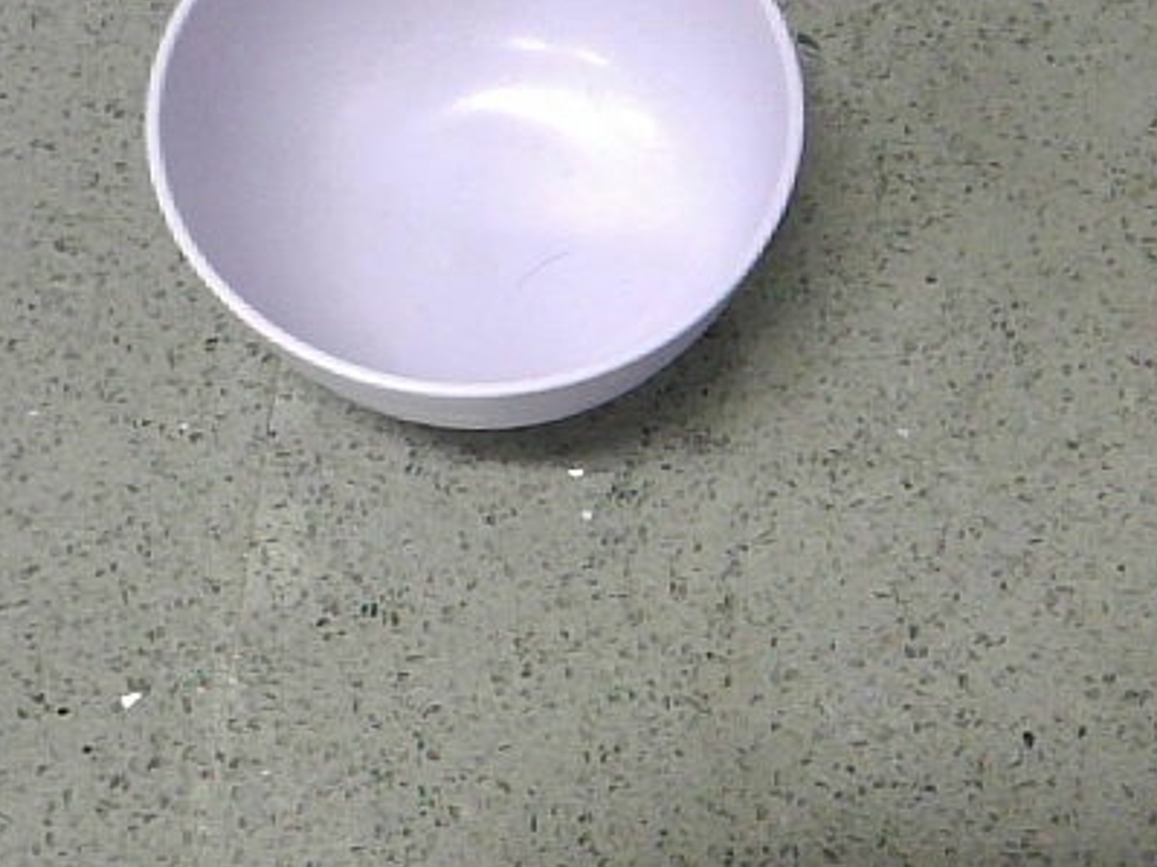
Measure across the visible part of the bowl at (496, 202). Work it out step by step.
Actual size: about 12.4 cm
Opposite edges: (158, 202), (790, 202)
Size in the image = 790 - 158 = 632 px
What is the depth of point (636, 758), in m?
0.307
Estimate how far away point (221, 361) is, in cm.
33.8
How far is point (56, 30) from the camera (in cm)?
37.0
